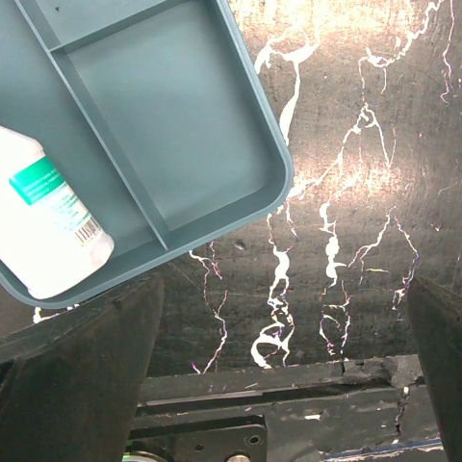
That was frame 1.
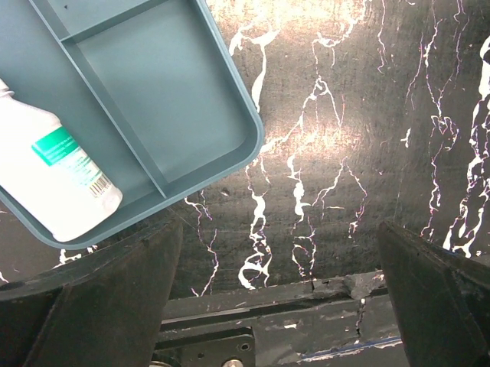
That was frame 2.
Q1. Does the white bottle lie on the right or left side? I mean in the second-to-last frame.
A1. Left.

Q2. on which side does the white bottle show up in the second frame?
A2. Left.

